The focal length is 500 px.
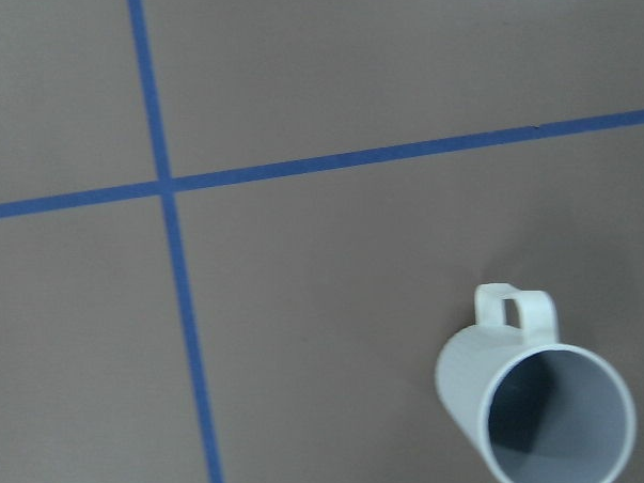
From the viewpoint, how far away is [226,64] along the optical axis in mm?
347

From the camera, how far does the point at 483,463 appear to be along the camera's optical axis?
351mm

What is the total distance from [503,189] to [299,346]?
18.2 centimetres

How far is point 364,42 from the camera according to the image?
350 millimetres

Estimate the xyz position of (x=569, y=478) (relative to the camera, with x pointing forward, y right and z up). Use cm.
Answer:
(27.0, 13.5, -12.9)

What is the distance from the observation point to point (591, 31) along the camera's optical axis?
1.169 ft

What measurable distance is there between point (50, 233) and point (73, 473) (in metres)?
0.167

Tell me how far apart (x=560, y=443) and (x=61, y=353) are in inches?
12.93

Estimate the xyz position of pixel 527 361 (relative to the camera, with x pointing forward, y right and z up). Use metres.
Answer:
(0.345, 0.142, -0.083)

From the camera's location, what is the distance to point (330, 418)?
0.347 m

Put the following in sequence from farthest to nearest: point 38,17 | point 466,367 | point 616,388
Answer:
1. point 38,17
2. point 466,367
3. point 616,388

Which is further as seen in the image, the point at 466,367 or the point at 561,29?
the point at 561,29

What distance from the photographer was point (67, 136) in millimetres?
342

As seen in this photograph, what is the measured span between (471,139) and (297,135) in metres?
0.123

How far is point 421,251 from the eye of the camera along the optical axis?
0.351 m

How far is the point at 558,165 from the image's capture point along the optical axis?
35.5cm

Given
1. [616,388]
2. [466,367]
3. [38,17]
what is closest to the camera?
[616,388]

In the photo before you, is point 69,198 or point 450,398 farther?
point 69,198

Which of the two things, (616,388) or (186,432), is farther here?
(186,432)

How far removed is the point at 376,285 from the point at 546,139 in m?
0.159

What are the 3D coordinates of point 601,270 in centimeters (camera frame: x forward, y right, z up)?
(35.5, 19.9, -2.1)

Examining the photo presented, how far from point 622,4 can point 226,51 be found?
11.21 inches

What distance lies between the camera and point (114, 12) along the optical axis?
344 mm
